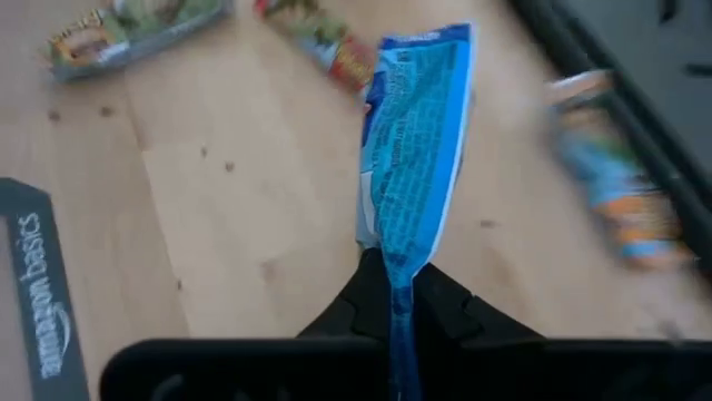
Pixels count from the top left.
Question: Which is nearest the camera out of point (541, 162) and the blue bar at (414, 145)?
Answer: Pretty sure it's the blue bar at (414, 145).

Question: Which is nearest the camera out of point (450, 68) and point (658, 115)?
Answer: Pretty sure it's point (450, 68).

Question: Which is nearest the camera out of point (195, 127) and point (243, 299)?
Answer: Pretty sure it's point (243, 299).

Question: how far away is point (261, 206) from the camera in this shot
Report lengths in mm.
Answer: Point (261, 206) sits about 224 mm away.

